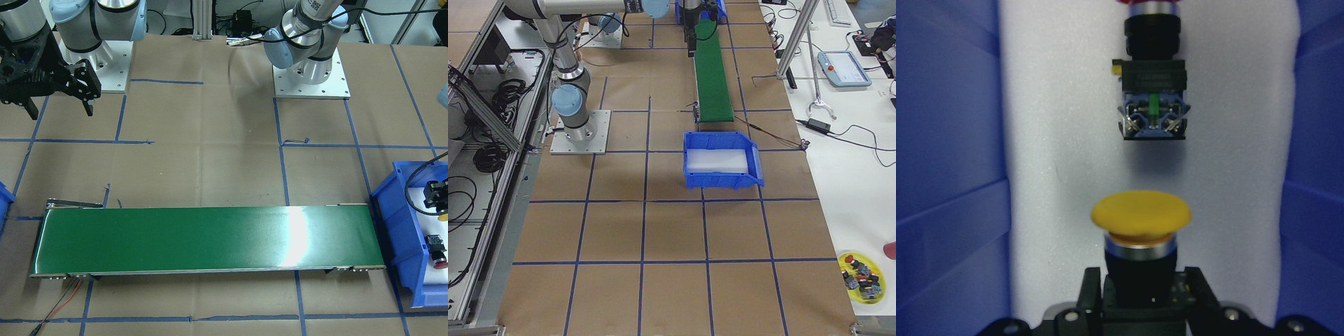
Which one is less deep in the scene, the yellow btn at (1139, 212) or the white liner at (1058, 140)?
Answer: yellow btn
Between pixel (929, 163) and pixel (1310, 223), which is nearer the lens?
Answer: pixel (929, 163)
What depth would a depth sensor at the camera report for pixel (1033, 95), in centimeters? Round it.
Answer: 19
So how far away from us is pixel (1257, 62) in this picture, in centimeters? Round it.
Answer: 19
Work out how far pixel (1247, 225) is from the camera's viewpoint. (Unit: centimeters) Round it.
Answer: 20
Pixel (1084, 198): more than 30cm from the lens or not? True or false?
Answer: False
